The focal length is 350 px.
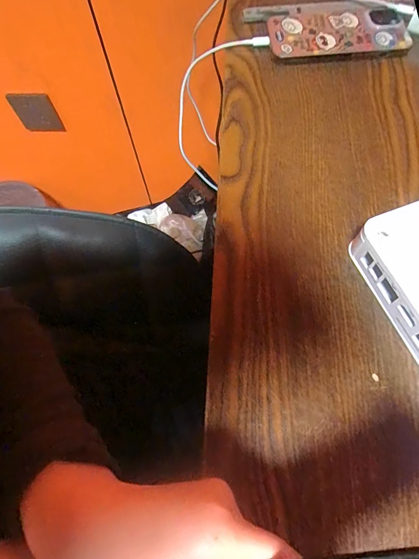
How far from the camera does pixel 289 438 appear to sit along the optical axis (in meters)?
0.223

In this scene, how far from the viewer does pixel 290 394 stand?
233mm

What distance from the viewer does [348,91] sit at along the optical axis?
1.096ft

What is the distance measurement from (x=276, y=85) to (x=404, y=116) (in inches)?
4.90

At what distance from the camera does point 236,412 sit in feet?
0.757

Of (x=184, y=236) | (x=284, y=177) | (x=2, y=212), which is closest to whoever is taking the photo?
(x=284, y=177)

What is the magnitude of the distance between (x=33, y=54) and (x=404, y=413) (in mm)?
664

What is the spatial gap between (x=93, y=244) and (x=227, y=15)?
0.337m

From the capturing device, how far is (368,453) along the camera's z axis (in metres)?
0.216

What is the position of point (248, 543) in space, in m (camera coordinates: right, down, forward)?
(0.015, 0.103, 0.139)

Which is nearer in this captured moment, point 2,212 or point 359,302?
point 359,302

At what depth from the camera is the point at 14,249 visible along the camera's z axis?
0.457 metres

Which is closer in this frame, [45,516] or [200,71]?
[45,516]

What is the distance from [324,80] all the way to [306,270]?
208 millimetres

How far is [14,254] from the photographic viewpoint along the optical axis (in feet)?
1.503

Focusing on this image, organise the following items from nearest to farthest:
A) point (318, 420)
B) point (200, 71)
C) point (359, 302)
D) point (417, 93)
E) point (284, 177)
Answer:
point (318, 420)
point (359, 302)
point (284, 177)
point (417, 93)
point (200, 71)

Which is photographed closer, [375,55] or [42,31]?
[375,55]

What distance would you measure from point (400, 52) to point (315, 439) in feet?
1.236

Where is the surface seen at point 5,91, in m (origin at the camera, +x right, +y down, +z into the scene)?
(-0.398, -0.366, 0.662)

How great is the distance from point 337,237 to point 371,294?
5.1 cm

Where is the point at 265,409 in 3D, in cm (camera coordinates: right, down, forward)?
(3.7, 8.5, 23.0)

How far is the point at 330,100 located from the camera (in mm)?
331

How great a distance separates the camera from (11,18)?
0.421 m
